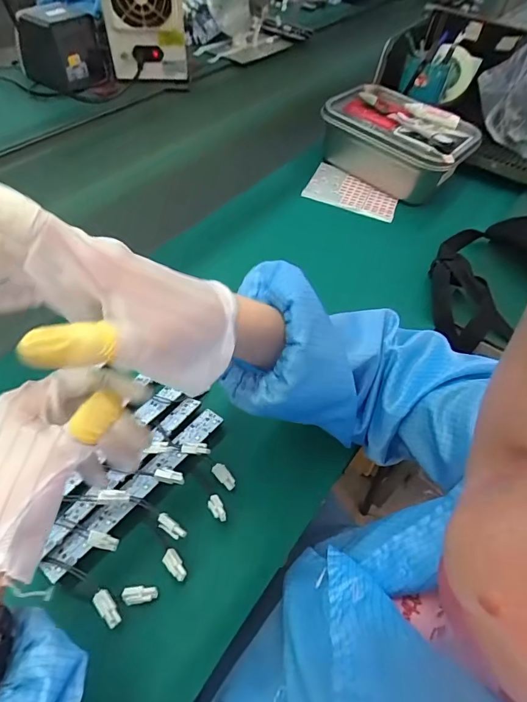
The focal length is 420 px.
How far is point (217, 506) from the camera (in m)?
0.363
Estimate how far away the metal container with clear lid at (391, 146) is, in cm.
72.7
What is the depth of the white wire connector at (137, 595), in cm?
33.2
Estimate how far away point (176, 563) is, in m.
0.341
